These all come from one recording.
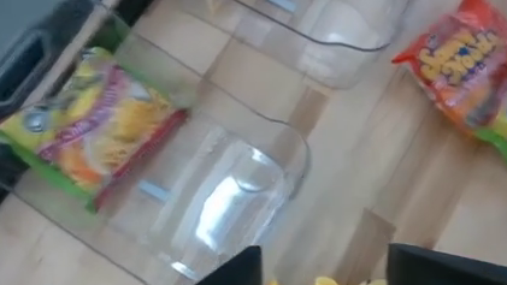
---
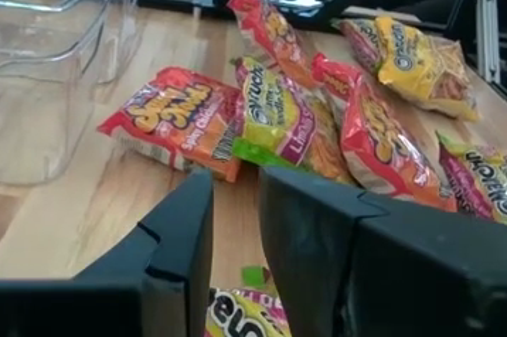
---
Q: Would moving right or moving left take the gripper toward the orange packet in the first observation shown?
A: Right.
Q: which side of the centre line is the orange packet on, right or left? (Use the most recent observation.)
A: Left.
